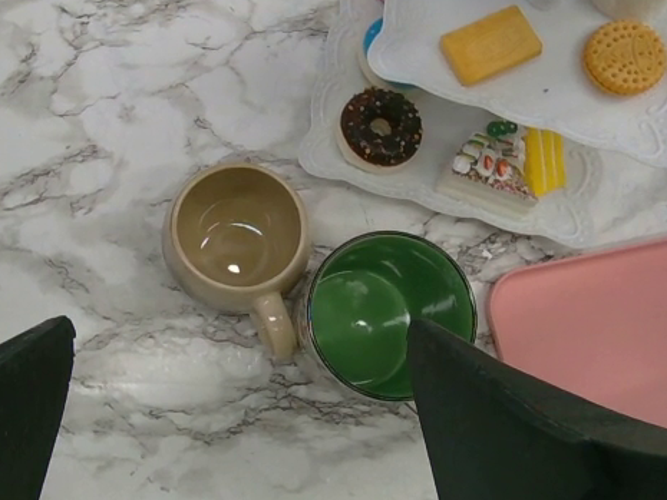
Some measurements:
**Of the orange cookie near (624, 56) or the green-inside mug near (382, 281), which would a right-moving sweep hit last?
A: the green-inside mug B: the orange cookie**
B

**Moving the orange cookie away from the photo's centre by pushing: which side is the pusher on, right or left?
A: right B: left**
B

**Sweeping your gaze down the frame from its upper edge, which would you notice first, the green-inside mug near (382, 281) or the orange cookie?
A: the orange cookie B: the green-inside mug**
A

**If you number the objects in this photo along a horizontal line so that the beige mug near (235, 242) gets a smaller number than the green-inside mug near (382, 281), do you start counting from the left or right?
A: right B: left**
B

